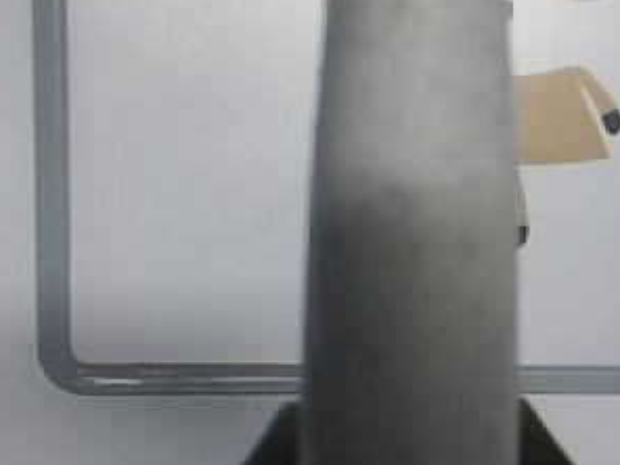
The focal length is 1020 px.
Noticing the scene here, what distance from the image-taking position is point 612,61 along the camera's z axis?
0.261 meters

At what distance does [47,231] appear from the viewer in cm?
26.5

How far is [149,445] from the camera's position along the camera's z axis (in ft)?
0.906

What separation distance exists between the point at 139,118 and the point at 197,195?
2.4 centimetres

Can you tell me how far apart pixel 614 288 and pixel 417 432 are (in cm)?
20.1

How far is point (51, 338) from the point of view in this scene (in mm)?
268

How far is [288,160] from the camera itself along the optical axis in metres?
0.263

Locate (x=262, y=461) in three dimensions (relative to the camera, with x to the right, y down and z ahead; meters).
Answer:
(-0.005, 0.023, 0.102)

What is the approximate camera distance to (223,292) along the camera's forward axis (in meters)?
0.267

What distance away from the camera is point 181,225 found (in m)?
0.265

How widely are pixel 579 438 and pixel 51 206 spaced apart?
15.3 centimetres

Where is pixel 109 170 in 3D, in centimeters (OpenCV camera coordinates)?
(-4.9, -1.5, 26.4)

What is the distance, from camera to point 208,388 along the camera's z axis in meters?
0.270

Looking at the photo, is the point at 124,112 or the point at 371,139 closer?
the point at 371,139

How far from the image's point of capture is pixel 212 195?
10.41 inches

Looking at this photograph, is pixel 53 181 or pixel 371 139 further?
pixel 53 181

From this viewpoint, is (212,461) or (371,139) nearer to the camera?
(371,139)

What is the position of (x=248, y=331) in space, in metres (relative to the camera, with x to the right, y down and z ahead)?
(-0.016, 0.026, 0.268)

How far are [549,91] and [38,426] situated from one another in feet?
0.520

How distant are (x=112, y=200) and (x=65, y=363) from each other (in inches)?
1.71

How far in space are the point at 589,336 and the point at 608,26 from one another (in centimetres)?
8.1
